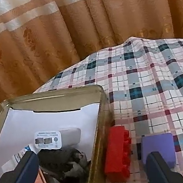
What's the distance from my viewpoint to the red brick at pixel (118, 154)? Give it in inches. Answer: 7.9 inches.
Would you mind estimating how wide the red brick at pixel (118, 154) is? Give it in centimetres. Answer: 2.7 centimetres.
